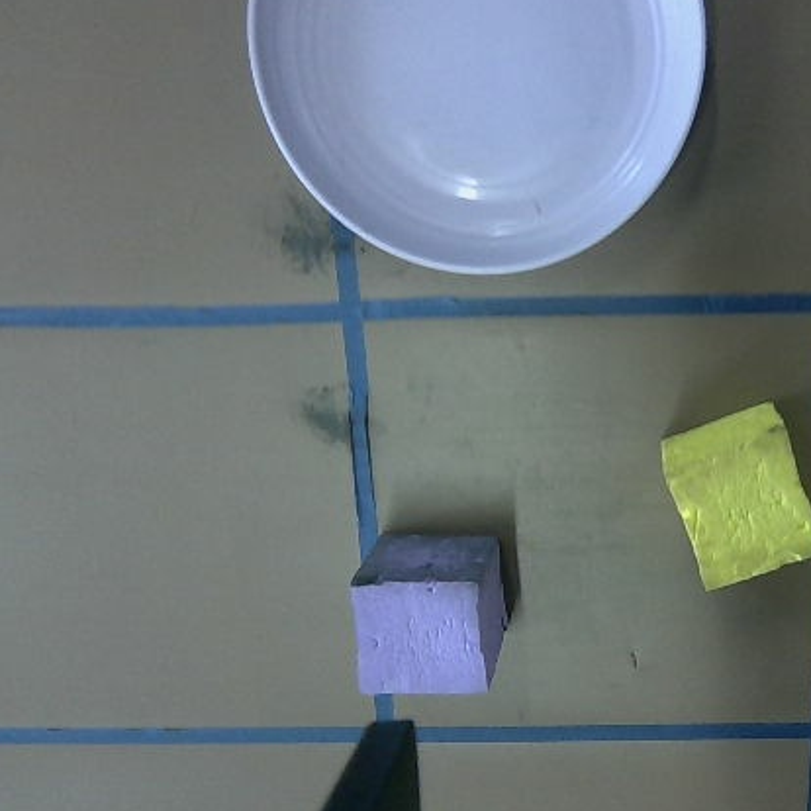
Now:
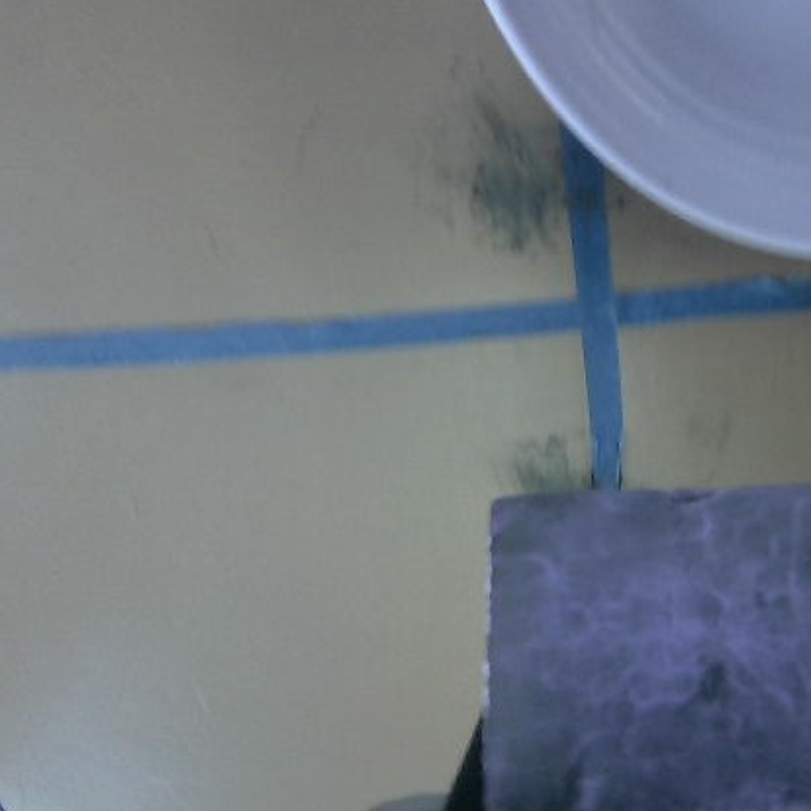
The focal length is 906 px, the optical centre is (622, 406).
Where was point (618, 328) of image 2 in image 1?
[363, 321]
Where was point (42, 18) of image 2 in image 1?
[70, 138]
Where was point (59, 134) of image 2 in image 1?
[69, 196]
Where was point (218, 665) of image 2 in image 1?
[109, 541]
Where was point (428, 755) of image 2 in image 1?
[241, 627]
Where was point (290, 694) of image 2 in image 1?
[154, 568]
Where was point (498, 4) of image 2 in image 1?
[281, 136]
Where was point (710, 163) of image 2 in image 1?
[398, 223]
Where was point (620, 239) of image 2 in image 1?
[362, 269]
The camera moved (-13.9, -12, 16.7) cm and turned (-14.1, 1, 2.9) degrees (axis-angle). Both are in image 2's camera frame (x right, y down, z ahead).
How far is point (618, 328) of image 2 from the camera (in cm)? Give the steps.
Match in image 1: (363, 321)
Lens distortion: small
Corrected for the turn = (363, 321) rotated by (14.1, -1, -2.9) degrees = (321, 100)
Shift in x = 321 − 618 = -297 px
Pixels from centre = 321 − 622 = -301 px
Depth = (focal length × move right − pixels from centre × move ahead) / shift = (906 × (-13.9) − (-301) × 16.7) / (-297) = (-12593.4 − (-5026.7)) / (-297) = -7566.7 / (-297) = 25.5 cm
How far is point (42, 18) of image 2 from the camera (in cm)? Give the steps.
Match in image 1: (70, 138)
Lens distortion: small
Corrected for the turn = (70, 138) rotated by (14.1, -1, -2.9) degrees = (-35, -100)
Shift in y = -100 − 18 = -118 px
Pixels from centre = -100 − 406 = -506 px
Depth = (focal length × move down − pixels from centre × move ahead) / shift = (906 × (-12) − (-506) × 16.7) / (-118) = (-10872 − (-8450.2)) / (-118) = -2421.8 / (-118) = 20.5 cm
